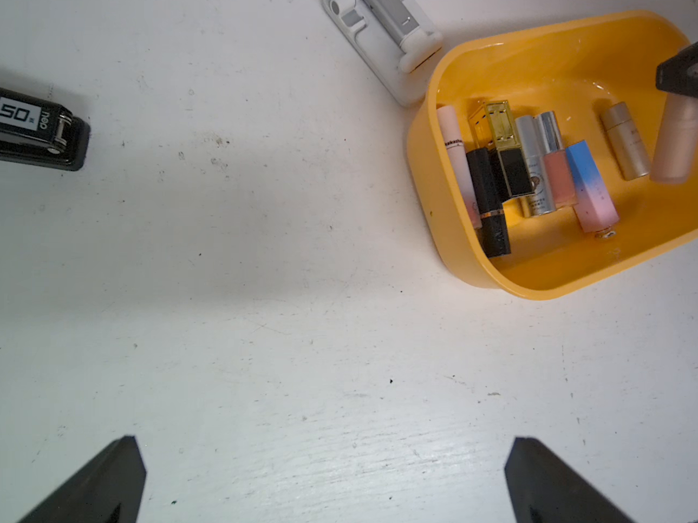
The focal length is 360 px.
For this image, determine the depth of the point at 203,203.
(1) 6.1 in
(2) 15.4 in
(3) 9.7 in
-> (3)
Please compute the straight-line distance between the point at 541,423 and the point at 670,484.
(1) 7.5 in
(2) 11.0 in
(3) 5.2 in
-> (3)
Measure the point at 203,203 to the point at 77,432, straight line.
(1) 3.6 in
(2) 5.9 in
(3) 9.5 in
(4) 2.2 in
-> (2)
